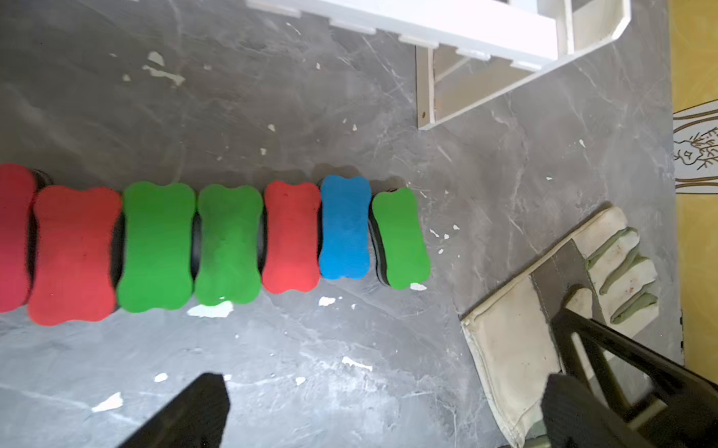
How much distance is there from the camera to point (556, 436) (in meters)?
0.09

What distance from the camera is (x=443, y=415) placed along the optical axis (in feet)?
0.99

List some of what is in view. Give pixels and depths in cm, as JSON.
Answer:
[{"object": "bench", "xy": [311, 407], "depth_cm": 26.2}]

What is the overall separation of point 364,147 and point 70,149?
0.619 ft

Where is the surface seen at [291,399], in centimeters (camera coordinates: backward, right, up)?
(-25.7, -4.7, -11.6)

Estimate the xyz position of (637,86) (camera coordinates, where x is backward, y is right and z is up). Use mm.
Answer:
(-407, 357, 165)

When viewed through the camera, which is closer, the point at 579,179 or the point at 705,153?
the point at 579,179

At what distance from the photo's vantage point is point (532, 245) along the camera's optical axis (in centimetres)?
34.0

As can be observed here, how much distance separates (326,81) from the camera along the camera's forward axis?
267 millimetres

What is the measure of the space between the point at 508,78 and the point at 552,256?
21.0cm

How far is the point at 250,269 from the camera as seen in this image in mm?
228

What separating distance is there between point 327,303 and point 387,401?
91 mm

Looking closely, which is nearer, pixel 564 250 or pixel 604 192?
pixel 564 250

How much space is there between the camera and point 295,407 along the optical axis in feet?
0.85

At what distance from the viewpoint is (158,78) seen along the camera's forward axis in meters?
0.23

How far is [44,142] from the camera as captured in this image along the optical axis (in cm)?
20.9

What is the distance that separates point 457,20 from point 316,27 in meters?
0.16

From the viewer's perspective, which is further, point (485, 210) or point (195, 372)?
point (485, 210)
